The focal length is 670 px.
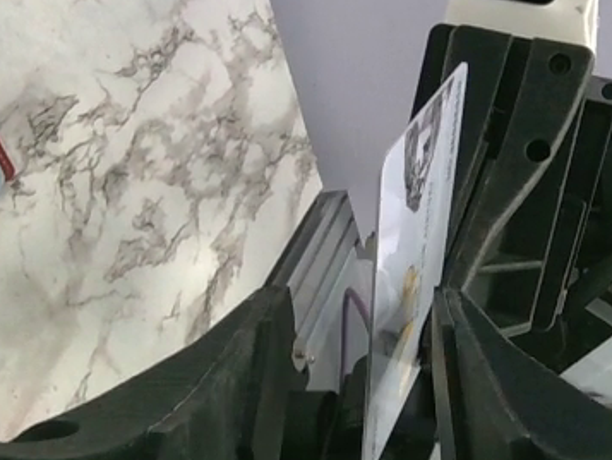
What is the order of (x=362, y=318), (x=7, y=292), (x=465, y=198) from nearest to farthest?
(x=465, y=198)
(x=7, y=292)
(x=362, y=318)

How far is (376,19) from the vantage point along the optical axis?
63.4cm

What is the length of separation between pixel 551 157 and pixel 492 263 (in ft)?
0.131

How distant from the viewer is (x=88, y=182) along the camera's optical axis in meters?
0.384

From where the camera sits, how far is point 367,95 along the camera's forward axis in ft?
2.221

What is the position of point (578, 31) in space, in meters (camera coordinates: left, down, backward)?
(-0.103, -0.075, -0.241)

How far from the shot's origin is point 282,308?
5.27 inches

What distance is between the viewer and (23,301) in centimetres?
33.7

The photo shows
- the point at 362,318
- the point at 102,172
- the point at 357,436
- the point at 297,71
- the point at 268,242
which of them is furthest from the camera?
the point at 362,318

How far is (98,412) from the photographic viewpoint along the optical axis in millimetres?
85

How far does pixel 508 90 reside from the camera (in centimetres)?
22.9

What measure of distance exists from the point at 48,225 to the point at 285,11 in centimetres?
37.6

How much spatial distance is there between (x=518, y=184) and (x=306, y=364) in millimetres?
439

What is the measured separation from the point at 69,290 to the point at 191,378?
0.291 metres

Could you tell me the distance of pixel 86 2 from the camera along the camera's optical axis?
0.394 metres

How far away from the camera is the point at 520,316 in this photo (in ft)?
0.757

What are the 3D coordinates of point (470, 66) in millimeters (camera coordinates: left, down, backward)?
(-57, -57, -227)

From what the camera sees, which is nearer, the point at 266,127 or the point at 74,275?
the point at 74,275

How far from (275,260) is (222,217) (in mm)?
92

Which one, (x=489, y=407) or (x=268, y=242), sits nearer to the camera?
(x=489, y=407)

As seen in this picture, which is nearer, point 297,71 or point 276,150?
point 276,150

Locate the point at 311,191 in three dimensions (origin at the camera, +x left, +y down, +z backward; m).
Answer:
(-0.007, -0.039, -0.682)

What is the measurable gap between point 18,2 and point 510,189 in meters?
0.269
